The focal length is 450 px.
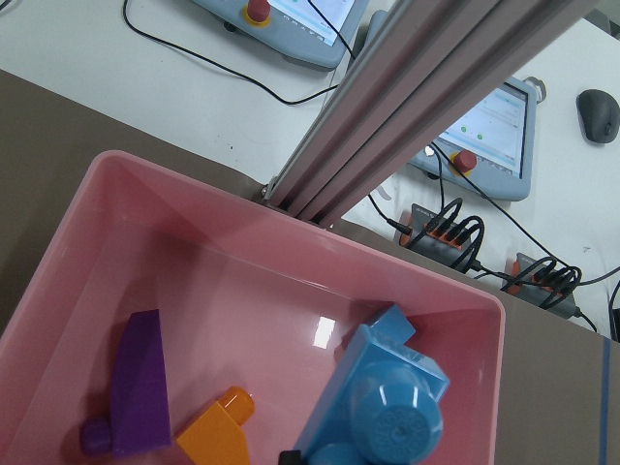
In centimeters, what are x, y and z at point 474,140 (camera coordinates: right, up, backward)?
(23.8, 13.7, -65.6)

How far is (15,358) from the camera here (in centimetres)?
25.6

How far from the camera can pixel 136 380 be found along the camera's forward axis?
0.32 meters

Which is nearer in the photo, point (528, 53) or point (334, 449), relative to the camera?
point (334, 449)

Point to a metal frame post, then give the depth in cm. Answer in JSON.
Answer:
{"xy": [417, 106], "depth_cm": 24.4}

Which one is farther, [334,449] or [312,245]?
[312,245]

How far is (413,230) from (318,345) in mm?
234

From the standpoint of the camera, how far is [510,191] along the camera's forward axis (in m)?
0.65

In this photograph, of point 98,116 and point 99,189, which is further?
point 98,116

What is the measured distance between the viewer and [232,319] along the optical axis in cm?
38.1

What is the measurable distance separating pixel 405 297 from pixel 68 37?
48.0 cm

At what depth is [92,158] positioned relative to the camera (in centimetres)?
38.6

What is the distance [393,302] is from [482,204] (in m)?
0.33

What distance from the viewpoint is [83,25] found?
0.53 m

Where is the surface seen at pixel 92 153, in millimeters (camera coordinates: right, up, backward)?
(-187, 70, -387)

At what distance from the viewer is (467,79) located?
0.737 ft

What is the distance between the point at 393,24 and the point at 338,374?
0.16 metres

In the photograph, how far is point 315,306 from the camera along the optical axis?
411 millimetres
